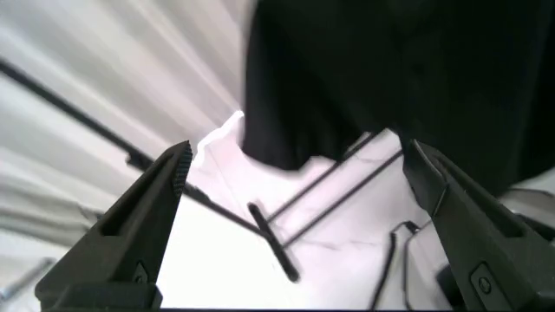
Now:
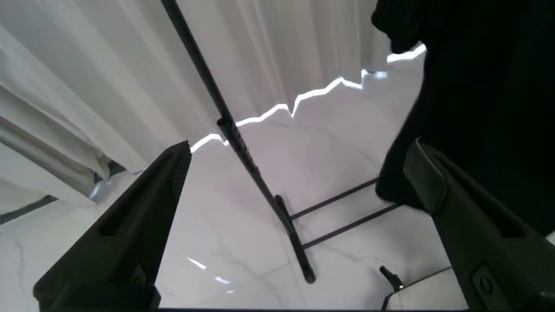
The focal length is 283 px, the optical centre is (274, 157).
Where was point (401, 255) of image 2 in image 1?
[377, 231]
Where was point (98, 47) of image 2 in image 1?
[34, 113]
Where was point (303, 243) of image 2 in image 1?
[282, 244]
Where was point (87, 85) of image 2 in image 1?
[38, 150]
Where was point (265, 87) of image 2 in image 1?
[216, 101]
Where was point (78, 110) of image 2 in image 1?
[39, 175]
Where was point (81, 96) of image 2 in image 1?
[37, 162]
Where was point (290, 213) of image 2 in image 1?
[266, 217]
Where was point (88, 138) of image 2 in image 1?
[61, 197]
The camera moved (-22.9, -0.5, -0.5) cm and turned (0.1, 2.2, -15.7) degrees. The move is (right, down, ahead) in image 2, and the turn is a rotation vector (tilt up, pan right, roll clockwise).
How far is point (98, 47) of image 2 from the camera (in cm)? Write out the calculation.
Match in image 1: (34, 113)
Lens distortion: small
With the camera's turn undone = (34, 113) rotated by (-0.1, -2.2, 15.7) degrees = (37, 45)
Shift in x = 37 - 98 = -61 px
Pixels from centre = 37 - 274 = -237 px
Depth = (focal length · move right - pixels from centre · move ahead) / shift = (283 · (-22.9) - (-237) · (-0.5)) / (-61) = (-6480.7 - 118.5) / (-61) = -6599.2 / (-61) = 108.2 cm
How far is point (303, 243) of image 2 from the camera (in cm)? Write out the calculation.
Match in image 1: (282, 244)
Lens distortion: small
With the camera's turn undone = (282, 244) rotated by (-0.1, -2.2, 15.7) degrees = (247, 242)
Shift in x = 247 - 303 = -56 px
Pixels from centre = 247 - 274 = -27 px
Depth = (focal length · move right - pixels from centre · move ahead) / shift = (283 · (-22.9) - (-27) · (-0.5)) / (-56) = (-6480.7 - 13.5) / (-56) = -6494.2 / (-56) = 116.0 cm
